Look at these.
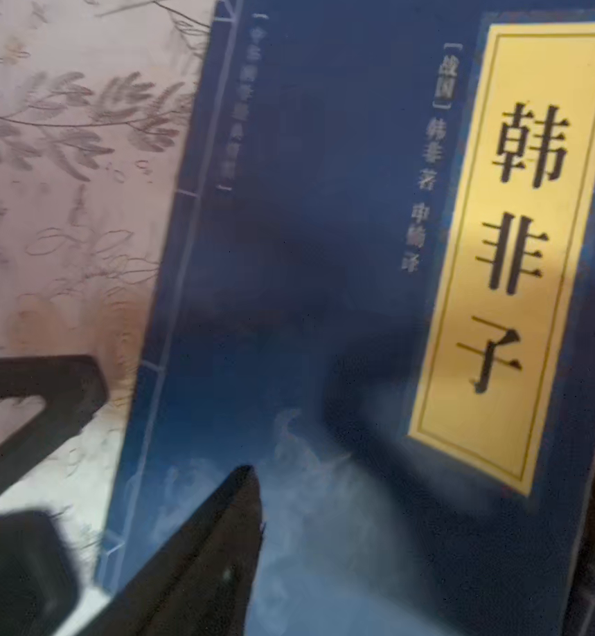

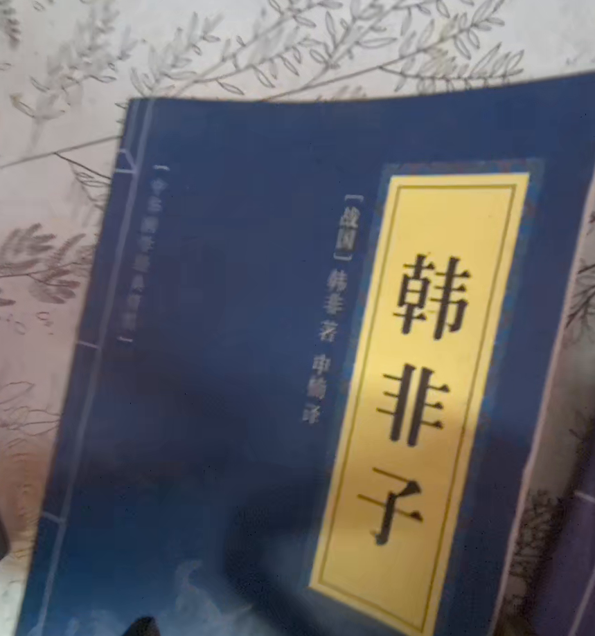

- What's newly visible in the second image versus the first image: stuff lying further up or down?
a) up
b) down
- a
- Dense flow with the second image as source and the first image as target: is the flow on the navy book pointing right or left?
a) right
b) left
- a
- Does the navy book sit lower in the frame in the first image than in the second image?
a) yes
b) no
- b
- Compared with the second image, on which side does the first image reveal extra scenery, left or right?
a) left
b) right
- a
